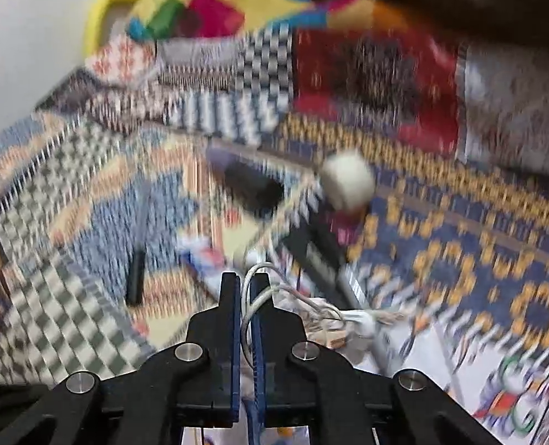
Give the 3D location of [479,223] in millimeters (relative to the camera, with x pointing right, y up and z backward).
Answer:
(139, -3, -202)

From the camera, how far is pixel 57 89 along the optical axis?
1.811 feet

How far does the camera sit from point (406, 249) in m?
0.21

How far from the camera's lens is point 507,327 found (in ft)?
0.53

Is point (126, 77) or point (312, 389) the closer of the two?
point (312, 389)

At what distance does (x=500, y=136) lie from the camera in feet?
0.83

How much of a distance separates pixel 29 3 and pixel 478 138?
1.31m

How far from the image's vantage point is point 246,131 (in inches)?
12.13

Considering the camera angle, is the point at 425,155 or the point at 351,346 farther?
the point at 425,155

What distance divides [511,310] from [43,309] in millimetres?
351

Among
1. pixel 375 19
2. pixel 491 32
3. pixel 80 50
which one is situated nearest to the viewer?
pixel 491 32

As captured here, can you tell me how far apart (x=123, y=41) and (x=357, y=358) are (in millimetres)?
740

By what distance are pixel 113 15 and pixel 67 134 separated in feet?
3.31

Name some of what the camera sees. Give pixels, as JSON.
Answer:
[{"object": "white earphone cable", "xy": [248, 309]}]

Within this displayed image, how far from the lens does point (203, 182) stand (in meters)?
0.28

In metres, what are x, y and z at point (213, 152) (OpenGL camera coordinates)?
(-0.051, 0.059, -0.279)

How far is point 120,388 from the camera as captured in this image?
0.216 ft

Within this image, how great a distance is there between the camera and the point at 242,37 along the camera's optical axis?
17.57 inches
